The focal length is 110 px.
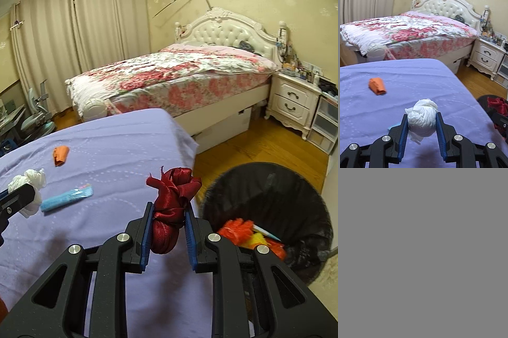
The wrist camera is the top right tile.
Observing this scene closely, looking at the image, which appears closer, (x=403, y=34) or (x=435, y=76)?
(x=435, y=76)

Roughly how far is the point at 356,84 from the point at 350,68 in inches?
3.55

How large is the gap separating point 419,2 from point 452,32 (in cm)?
201.6

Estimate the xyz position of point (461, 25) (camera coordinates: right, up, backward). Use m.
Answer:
(0.578, 0.918, -1.480)

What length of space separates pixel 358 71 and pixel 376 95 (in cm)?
12.8

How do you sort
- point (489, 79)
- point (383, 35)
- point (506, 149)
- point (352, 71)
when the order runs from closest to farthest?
point (506, 149), point (352, 71), point (383, 35), point (489, 79)

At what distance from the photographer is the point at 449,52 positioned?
1115mm

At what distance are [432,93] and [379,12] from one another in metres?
3.07

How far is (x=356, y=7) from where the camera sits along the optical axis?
1774mm

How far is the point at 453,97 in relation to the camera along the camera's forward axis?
25.2 centimetres

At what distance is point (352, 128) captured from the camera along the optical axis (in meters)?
0.16

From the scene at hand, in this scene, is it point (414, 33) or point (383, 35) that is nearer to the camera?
point (383, 35)

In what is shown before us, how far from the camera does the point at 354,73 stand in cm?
27.6

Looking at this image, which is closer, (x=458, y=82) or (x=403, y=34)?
(x=458, y=82)

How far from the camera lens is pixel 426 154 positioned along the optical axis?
145mm

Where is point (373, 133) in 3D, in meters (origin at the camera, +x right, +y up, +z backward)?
(-0.085, -0.083, -0.159)

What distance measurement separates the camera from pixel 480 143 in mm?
164

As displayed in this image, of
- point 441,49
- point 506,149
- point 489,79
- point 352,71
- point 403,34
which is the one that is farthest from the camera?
point 489,79

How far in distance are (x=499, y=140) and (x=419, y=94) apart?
206mm

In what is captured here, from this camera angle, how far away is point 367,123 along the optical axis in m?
0.17

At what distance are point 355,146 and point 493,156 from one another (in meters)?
0.10

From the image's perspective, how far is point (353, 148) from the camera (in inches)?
2.24

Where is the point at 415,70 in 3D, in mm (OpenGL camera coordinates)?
(-23, 39, -323)
